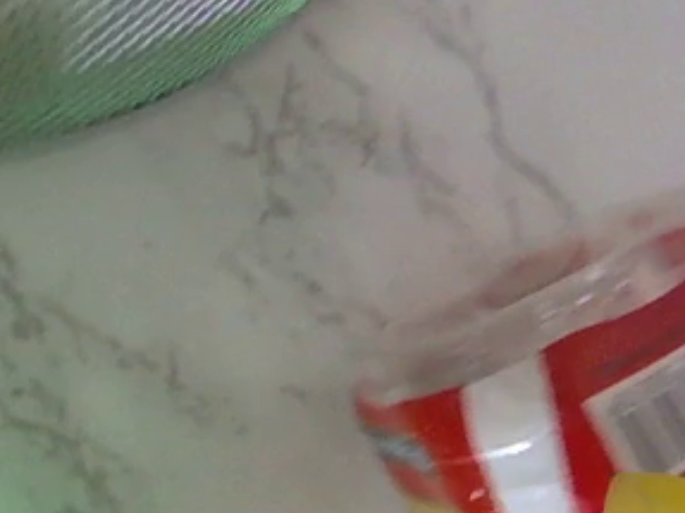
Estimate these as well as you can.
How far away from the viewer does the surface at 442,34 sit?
The surface at 442,34 lies at roughly 7 in from the camera.
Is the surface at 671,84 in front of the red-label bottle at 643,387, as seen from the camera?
no
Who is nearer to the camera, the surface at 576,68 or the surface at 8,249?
In this photo, of the surface at 576,68 and the surface at 8,249, the one closer to the camera is the surface at 8,249.
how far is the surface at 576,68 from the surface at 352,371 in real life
Taking depth into account, the surface at 352,371 and the surface at 576,68 are 3 in apart.
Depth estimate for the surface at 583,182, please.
The surface at 583,182 lies at roughly 7 in from the camera.
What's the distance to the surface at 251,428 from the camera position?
From where the picture was taken, the surface at 251,428 is about 6 in away.
